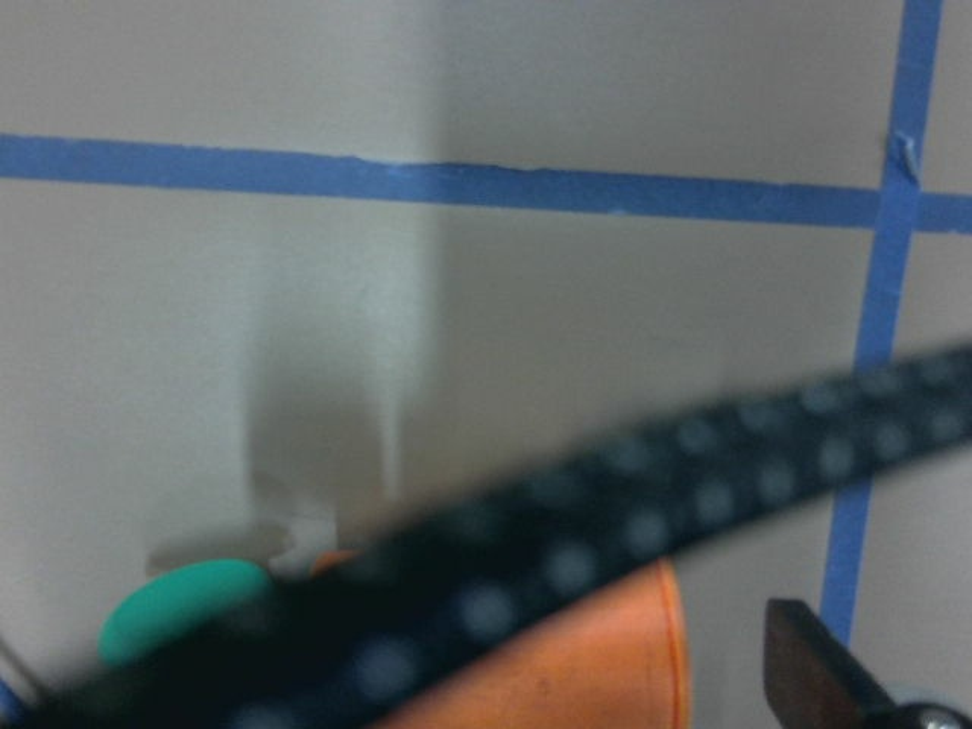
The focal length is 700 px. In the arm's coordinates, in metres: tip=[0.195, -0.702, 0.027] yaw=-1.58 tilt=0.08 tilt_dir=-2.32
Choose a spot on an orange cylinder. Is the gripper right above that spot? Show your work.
Orange cylinder: pixel (602, 664)
Spot straight below the gripper: (544, 619)
Offset right in the image ~ 0.012 m
Offset up in the image ~ -0.009 m
Image right, in the arm's axes = (cos(yaw), sin(yaw)) = (cos(-1.58), sin(-1.58)) = (-0.009, -1.000)
Image up, in the arm's axes = (-sin(yaw), cos(yaw)) = (1.000, -0.009)
Move = offset right * image right + offset up * image up = 0.012 * (-0.009, -1.000) + (-0.009) * (1.000, -0.009) = (-0.009, -0.012) m
Goal = tip + move = (0.195, -0.702) + (-0.009, -0.012) = (0.186, -0.714) m
Length of the move = sqrt((-0.009)**2 + (-0.012)**2) = 0.015 m
Lined up (within 0.02 m)? 0.015 < 0.02, so yes
